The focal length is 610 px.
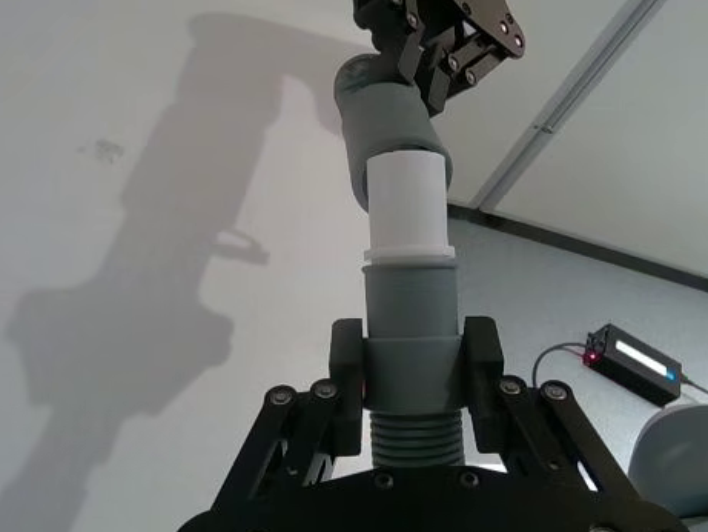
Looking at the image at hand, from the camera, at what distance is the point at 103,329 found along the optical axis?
331mm

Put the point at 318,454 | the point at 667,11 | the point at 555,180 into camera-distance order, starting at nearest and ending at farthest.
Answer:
1. the point at 318,454
2. the point at 667,11
3. the point at 555,180

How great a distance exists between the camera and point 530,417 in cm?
14.4

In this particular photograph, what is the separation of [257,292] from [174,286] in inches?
1.95

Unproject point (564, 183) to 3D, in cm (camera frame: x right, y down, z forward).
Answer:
(39.7, -15.5, 111.8)

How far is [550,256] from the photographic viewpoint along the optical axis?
48.36 inches

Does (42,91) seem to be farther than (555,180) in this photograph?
No

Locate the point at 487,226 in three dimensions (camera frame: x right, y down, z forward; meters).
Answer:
(0.269, -0.079, 1.201)

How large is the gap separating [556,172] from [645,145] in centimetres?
15.9

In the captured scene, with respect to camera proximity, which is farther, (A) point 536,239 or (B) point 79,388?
(A) point 536,239

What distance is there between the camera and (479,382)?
157mm

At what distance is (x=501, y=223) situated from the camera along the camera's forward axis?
4.013 feet

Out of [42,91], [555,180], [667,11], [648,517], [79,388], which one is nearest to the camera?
[648,517]

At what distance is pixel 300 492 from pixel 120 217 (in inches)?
11.47

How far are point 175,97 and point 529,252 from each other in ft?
2.97

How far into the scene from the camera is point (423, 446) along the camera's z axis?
0.15m

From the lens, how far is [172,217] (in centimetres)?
39.0

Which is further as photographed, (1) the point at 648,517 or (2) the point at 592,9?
(2) the point at 592,9

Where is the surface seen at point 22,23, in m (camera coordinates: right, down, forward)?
(-0.231, -0.169, 0.435)

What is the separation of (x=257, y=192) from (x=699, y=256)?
1127 mm

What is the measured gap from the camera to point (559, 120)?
100.7 cm

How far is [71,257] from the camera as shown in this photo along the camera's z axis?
1.139ft

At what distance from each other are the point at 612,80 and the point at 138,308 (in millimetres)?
854
